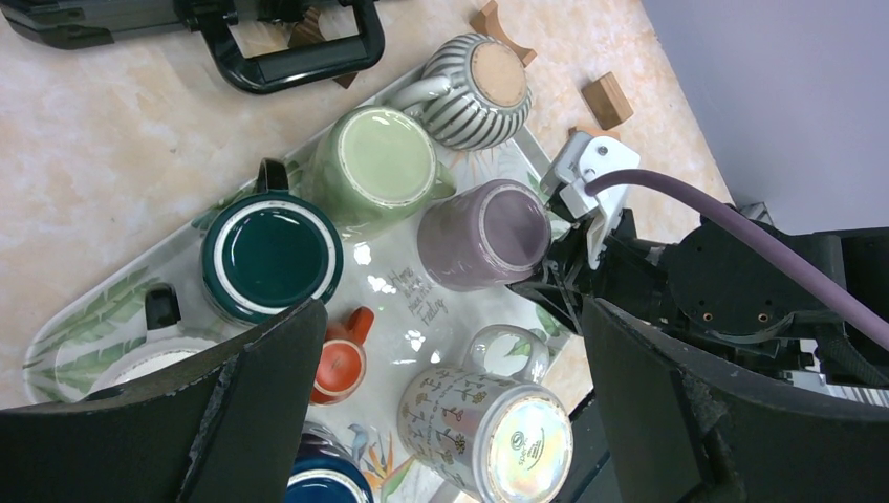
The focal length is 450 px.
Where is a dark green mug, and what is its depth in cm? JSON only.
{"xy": [269, 246], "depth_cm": 27.1}
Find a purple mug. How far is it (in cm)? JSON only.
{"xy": [482, 236], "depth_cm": 33.0}
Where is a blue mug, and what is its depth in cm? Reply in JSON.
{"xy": [325, 481], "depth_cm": 26.5}
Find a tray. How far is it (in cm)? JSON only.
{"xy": [430, 319], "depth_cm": 40.7}
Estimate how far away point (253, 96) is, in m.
0.366
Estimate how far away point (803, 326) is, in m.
0.226
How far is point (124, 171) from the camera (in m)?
0.315
